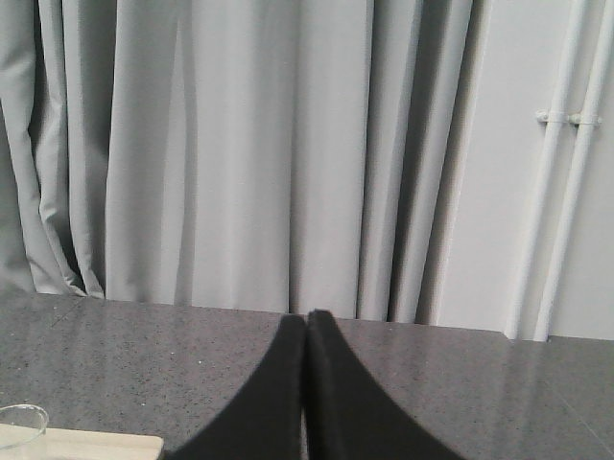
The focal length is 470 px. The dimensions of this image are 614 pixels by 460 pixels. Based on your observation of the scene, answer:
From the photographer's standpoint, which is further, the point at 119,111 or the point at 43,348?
the point at 119,111

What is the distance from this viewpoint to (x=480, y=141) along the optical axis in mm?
702

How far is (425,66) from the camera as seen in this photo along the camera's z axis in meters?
0.695

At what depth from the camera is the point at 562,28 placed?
0.668 metres

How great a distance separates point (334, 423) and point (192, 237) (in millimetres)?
728

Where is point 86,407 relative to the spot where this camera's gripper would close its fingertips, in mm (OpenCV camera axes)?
(-233, 164, 376)

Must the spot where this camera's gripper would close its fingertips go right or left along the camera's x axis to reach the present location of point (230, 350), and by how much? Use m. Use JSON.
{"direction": "left", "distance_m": 0.107}

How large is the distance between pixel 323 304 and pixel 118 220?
34.6 centimetres

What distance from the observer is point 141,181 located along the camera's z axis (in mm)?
722

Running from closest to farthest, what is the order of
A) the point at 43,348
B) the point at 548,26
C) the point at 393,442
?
the point at 393,442, the point at 43,348, the point at 548,26

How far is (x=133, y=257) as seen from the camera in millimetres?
745

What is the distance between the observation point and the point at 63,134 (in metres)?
0.681

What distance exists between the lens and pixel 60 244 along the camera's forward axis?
2.359 ft

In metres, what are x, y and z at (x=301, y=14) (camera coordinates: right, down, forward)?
(-0.013, -0.301, 0.692)

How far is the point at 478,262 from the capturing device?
746 millimetres

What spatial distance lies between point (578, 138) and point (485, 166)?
0.134 meters

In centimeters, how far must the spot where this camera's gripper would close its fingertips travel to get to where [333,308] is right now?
66.1

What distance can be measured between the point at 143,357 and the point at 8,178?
360 millimetres

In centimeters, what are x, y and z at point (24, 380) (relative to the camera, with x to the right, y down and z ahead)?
(-31.9, 18.0, 52.8)

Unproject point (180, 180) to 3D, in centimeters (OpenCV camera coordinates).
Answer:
(-20.5, -6.2, 74.4)

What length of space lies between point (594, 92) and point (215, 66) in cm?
55.0

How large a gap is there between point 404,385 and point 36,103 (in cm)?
64.2

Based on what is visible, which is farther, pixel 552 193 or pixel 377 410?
pixel 552 193

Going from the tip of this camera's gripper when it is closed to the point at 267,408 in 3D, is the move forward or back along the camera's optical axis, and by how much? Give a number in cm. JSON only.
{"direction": "back", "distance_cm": 4.3}

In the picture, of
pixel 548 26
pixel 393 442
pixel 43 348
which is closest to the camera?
pixel 393 442

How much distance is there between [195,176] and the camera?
756mm

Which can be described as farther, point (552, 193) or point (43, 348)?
point (552, 193)
